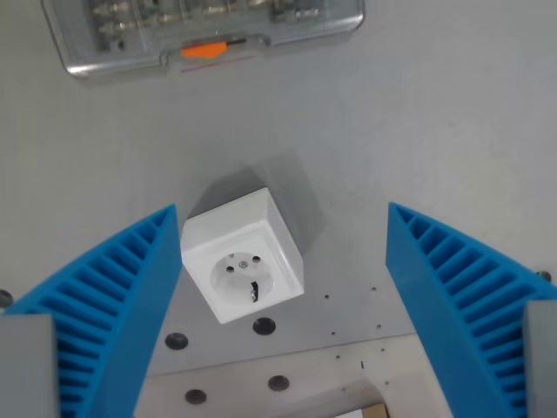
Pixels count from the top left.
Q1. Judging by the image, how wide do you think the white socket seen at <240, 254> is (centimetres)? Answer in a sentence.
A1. It's about 7.0 cm across.

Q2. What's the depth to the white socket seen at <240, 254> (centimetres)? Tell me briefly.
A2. 33.6 cm, roughly.

